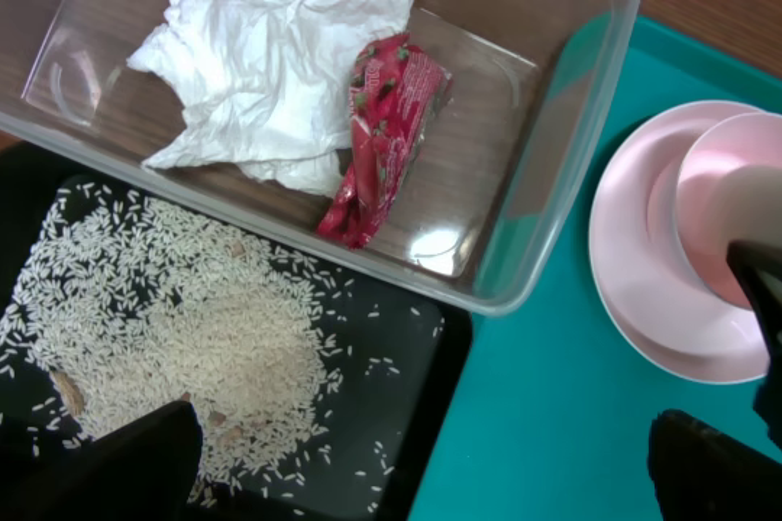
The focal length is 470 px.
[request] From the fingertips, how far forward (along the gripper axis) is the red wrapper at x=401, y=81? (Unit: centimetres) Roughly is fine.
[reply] 21 centimetres
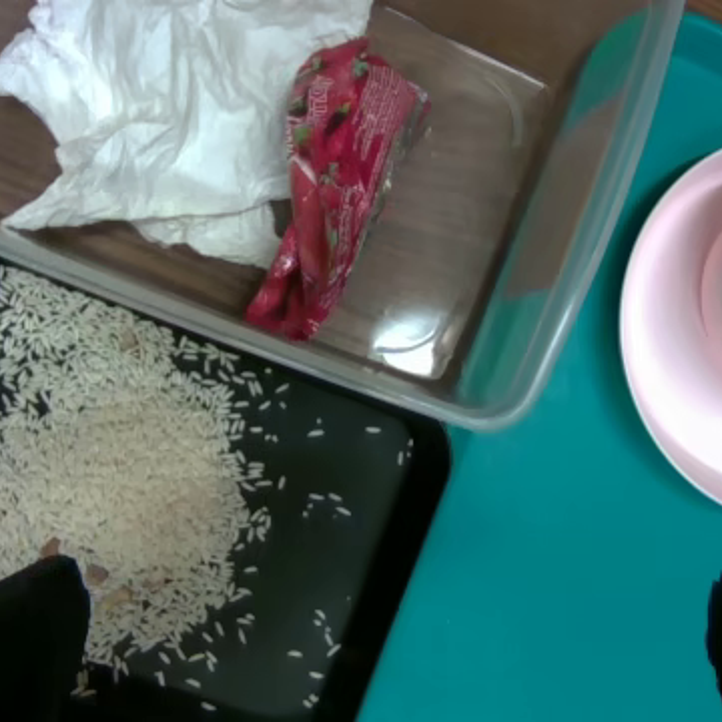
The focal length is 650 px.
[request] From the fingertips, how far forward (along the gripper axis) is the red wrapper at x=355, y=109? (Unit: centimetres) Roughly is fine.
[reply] 21 centimetres
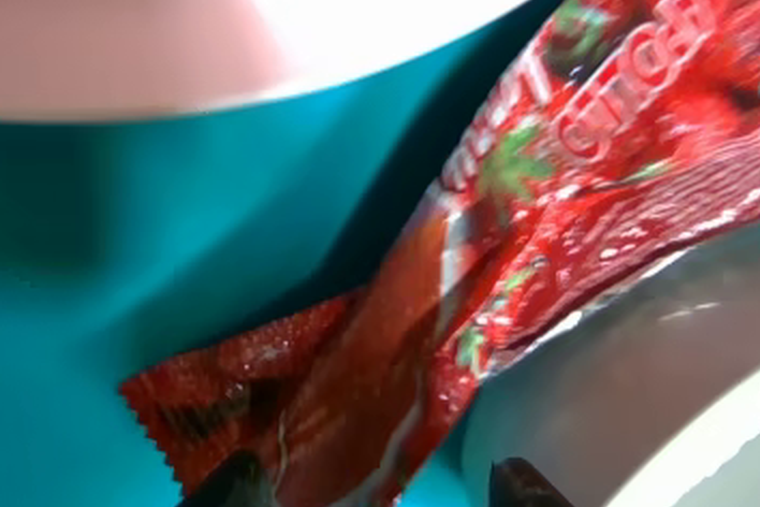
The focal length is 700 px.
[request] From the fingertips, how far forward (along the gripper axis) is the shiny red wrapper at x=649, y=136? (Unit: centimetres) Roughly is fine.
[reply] 3 centimetres
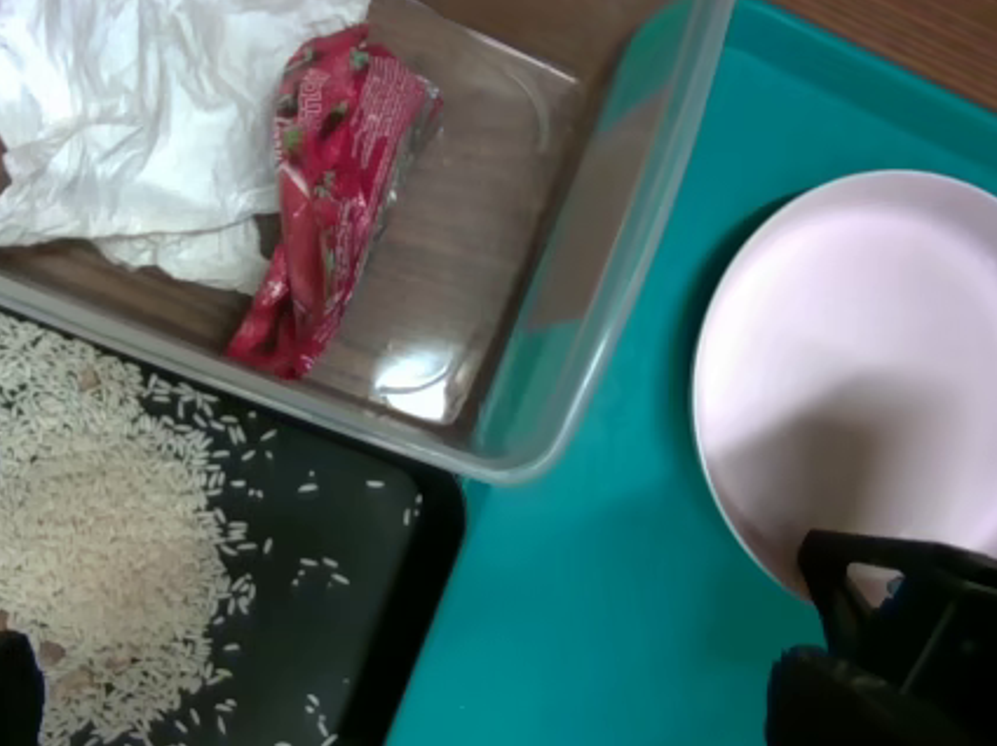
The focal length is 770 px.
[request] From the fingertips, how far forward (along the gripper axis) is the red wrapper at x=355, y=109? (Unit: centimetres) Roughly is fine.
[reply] 21 centimetres
